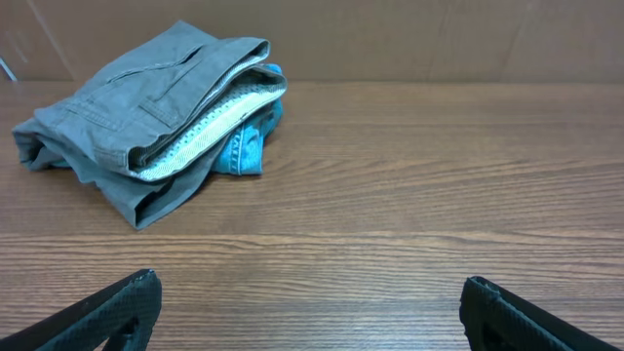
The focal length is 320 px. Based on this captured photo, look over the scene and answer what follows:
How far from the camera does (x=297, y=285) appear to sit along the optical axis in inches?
10.65

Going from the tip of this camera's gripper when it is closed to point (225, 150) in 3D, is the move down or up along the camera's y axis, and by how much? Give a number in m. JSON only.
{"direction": "up", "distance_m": 0.063}

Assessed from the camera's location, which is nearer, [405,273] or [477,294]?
[477,294]

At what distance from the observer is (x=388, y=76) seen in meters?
0.610

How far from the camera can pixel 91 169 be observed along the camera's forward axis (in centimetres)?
31.4

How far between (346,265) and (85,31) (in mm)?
595

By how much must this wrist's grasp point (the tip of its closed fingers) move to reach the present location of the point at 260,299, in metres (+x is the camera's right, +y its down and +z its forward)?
(-0.042, 0.068, 0.165)

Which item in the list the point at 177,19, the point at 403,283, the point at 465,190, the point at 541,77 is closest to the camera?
the point at 403,283

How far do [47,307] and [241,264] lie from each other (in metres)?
0.154

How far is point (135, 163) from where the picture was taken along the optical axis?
299 mm

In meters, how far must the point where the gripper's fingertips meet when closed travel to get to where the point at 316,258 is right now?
0.202

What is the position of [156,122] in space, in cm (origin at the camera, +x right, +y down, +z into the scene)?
(-16.1, -5.6, 32.4)

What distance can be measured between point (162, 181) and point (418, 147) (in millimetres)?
323

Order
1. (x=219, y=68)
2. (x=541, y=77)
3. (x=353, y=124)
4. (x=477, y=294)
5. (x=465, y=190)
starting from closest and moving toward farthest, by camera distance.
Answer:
(x=477, y=294)
(x=219, y=68)
(x=465, y=190)
(x=353, y=124)
(x=541, y=77)

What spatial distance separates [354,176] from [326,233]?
0.317ft

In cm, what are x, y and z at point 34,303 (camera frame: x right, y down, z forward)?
(-22.6, 10.3, 25.4)

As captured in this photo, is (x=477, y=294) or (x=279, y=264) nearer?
(x=477, y=294)

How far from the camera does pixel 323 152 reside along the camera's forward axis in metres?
0.425

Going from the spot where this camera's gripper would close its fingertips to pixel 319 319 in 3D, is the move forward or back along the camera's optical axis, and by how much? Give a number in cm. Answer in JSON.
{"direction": "forward", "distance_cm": 15.3}

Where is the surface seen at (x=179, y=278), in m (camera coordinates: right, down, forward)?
(-0.116, 0.089, 0.274)

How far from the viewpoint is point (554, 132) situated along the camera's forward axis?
47.3 centimetres

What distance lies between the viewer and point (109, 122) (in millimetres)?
313

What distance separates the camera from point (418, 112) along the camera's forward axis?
515 mm

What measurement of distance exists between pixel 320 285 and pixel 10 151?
0.454 metres

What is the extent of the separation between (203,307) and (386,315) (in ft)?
0.483

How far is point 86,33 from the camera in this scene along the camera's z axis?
0.543 meters

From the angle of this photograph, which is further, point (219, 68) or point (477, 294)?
point (219, 68)
